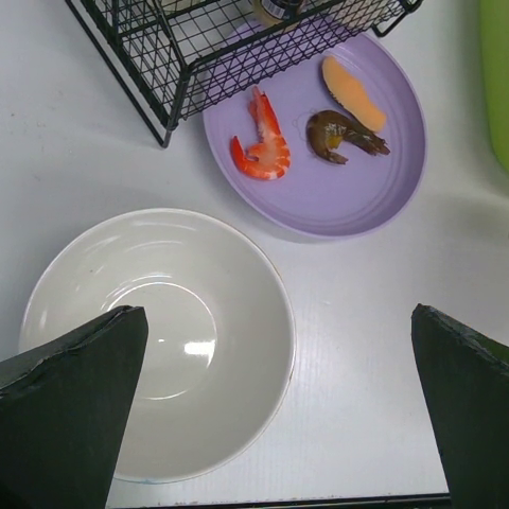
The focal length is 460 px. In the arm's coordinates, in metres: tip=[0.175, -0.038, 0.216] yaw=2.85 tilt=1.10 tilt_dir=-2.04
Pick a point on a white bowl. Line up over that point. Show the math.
White bowl: pixel (164, 260)
Where the gripper would land: (191, 334)
Gap right in the image ≈ -0.023 m
Gap up in the image ≈ 0.045 m
Image right, in the arm's axes = (cos(yaw), sin(yaw)) = (cos(2.85), sin(2.85)) = (-0.958, 0.287)
Image up, in the arm's axes = (-sin(yaw), cos(yaw)) = (-0.287, -0.958)
Move = gap right · image right + gap up · image up = -0.023 · (-0.958, 0.287) + 0.045 · (-0.287, -0.958) = (0.009, -0.050) m
Goal = tip + move = (0.175, -0.038) + (0.009, -0.050) = (0.184, -0.088) m
Length of the move = √(0.009² + (-0.050)²) = 0.051 m
Lined up to begin with (within 0.02 m)? 0.051 ≥ 0.02, so no
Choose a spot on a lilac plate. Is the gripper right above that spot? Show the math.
Lilac plate: pixel (330, 200)
Where the gripper would land: (191, 334)
Gap right in the image ≈ 0.112 m
Gap up in the image ≈ 0.113 m
Image right, in the arm's axes = (cos(yaw), sin(yaw)) = (cos(2.85), sin(2.85)) = (-0.958, 0.287)
Image up, in the arm's axes = (-sin(yaw), cos(yaw)) = (-0.287, -0.958)
Move = gap right · image right + gap up · image up = 0.112 · (-0.958, 0.287) + 0.113 · (-0.287, -0.958) = (-0.140, -0.076) m
Goal = tip + move = (0.175, -0.038) + (-0.140, -0.076) = (0.035, -0.114) m
Length of the move = √((-0.140)² + (-0.076)²) = 0.159 m
Lined up (within 0.02 m)? 0.159 ≥ 0.02, so no
